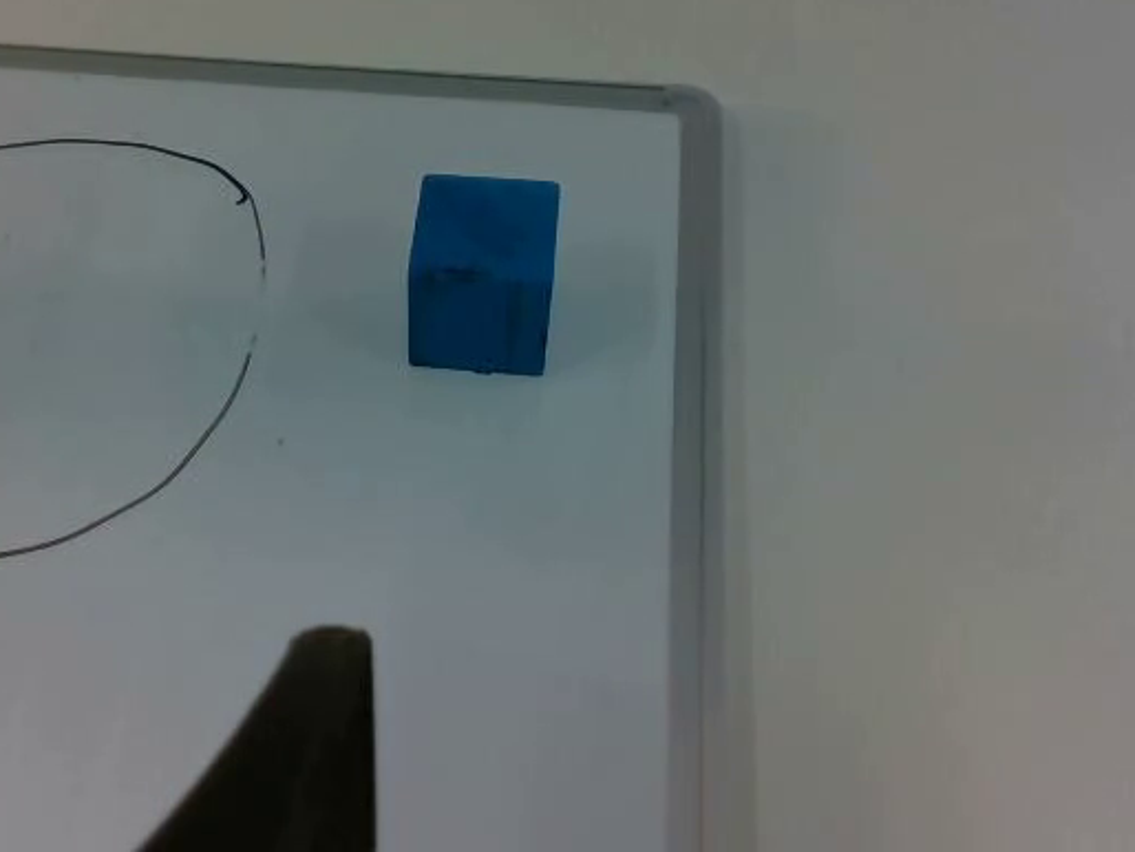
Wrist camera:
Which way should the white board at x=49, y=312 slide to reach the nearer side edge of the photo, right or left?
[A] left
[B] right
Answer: A
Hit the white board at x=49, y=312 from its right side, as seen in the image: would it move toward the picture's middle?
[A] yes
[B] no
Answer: B
